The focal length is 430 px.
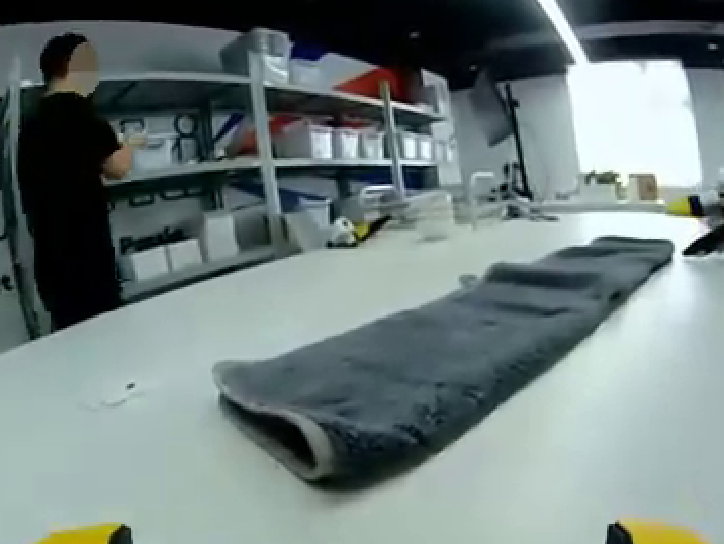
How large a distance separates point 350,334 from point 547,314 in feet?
0.55

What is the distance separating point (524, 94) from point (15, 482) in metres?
6.94

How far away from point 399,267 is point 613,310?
1.437 feet

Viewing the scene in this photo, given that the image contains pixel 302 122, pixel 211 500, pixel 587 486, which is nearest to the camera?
pixel 587 486

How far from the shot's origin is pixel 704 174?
4.49 m

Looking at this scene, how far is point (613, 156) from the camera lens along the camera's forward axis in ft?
17.25

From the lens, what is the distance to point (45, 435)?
24.8 centimetres

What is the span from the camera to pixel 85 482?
185mm

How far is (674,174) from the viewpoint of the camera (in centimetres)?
476.1

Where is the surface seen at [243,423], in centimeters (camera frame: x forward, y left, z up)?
(23.7, 7.1, -8.8)

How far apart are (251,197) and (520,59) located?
15.653ft

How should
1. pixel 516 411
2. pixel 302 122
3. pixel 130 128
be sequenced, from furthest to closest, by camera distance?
pixel 302 122, pixel 130 128, pixel 516 411

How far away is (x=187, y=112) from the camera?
2.77 metres

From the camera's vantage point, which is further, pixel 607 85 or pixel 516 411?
pixel 607 85

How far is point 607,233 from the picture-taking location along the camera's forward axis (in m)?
0.95

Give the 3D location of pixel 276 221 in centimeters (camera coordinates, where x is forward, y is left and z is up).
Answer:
(256.2, 51.7, 31.4)

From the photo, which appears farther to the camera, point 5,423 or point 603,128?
point 603,128

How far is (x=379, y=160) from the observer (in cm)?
360.5

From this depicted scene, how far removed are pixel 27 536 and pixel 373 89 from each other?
16.682 feet

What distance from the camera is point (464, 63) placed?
533.2 cm

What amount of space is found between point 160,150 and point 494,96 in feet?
5.90

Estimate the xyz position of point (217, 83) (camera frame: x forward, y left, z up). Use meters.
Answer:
(2.368, 0.875, 1.189)

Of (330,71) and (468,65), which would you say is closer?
(330,71)
